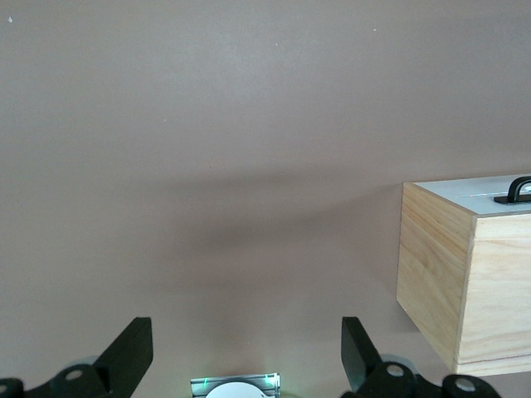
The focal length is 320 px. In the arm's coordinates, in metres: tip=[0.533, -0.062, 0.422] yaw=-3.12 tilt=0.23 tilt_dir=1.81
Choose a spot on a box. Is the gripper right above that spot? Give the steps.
Box: pixel (463, 289)
Spot straight below the gripper: (249, 163)
Offset right in the picture ≈ 0.290 m
Offset up in the picture ≈ -0.148 m
Picture right, in the arm's axes = (cos(yaw), sin(yaw)) = (cos(-3.12), sin(-3.12)) = (-1.000, -0.022)
Picture up, in the arm's axes = (-sin(yaw), cos(yaw)) = (0.022, -1.000)
Move = offset right · picture right + offset up · picture up = 0.290 · (-1.000, -0.022) + (-0.148) · (0.022, -1.000) = (-0.293, 0.142) m
Target = tip + move = (0.533, -0.062) + (-0.293, 0.142) = (0.240, 0.080) m
Distance to move = √((-0.293)² + 0.142²) = 0.326 m
Lined up (within 0.02 m)? 0.326 ≥ 0.02, so no
